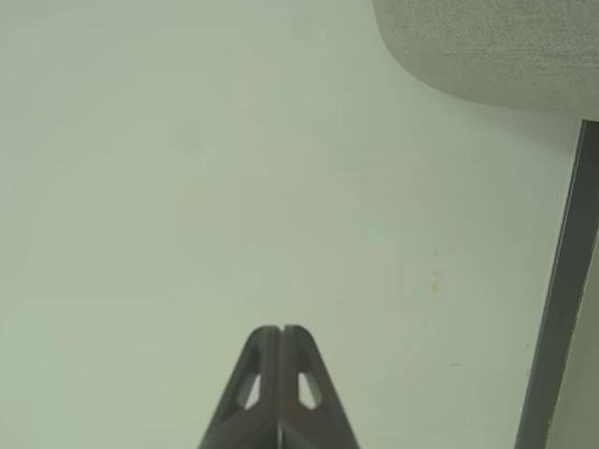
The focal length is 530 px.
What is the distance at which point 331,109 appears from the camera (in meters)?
0.596

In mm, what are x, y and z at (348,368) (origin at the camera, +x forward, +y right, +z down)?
(694, 68, 197)

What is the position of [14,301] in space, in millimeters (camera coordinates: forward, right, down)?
(593, -332, 88)

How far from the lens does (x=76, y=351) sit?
0.624m

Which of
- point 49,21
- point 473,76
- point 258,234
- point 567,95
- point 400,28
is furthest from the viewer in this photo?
point 258,234

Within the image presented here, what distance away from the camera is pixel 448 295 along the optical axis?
684 millimetres

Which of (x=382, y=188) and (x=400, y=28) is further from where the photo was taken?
(x=382, y=188)

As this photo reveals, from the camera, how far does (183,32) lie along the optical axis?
55.3cm

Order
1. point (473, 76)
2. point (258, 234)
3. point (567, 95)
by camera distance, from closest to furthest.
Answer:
point (567, 95), point (473, 76), point (258, 234)

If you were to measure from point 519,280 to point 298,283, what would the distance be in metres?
0.304

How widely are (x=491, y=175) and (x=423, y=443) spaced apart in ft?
1.338

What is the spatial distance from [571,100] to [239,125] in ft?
1.229

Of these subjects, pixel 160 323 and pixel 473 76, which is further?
pixel 160 323

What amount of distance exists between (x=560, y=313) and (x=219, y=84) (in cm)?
54.5

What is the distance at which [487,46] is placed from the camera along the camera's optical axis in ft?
0.972

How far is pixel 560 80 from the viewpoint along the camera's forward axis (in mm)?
258

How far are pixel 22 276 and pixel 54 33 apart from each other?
0.258 meters

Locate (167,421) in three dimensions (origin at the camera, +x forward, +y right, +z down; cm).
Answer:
(67.4, -18.2, 26.7)

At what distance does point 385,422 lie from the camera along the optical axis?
0.729 metres

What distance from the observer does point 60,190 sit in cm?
57.2

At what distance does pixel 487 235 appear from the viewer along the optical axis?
669 mm

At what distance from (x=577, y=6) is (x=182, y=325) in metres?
0.538
